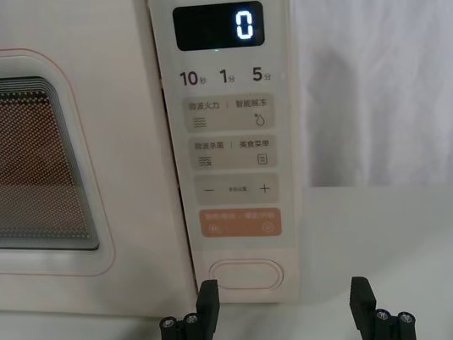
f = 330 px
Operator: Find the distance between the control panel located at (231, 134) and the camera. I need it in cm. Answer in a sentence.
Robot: The control panel located at (231, 134) appears at a camera distance of 21.7 cm.
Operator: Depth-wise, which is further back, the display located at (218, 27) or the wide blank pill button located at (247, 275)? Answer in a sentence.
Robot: In this photo, of the display located at (218, 27) and the wide blank pill button located at (247, 275), the more distant one is the wide blank pill button.
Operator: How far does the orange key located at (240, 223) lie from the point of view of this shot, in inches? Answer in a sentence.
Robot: The distance from the camera to the orange key located at (240, 223) is 9.5 in.
